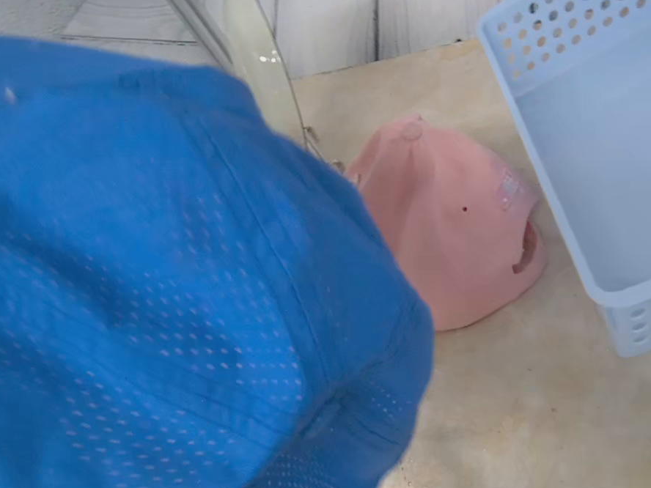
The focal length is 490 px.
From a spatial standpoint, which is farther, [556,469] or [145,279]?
[556,469]

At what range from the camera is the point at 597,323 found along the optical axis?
311mm

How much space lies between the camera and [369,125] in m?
0.605

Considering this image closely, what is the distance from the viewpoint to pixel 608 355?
294mm

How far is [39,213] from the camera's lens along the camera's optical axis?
122mm

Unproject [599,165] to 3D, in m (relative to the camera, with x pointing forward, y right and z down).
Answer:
(0.381, 0.216, -0.056)

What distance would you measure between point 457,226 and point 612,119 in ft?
0.558

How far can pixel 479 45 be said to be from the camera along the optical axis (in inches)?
22.52

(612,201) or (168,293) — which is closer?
(168,293)

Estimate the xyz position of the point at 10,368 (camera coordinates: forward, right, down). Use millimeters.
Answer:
(118, -71, 27)

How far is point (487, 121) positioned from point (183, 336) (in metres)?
0.444

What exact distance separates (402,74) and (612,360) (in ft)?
1.401

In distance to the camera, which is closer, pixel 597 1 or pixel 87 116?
pixel 87 116

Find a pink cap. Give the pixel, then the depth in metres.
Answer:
[453,227], 0.352 metres

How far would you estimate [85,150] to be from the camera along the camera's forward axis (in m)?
0.120

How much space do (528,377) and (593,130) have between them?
0.682 ft

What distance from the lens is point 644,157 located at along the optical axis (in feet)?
1.187

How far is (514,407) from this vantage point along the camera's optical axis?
311 millimetres
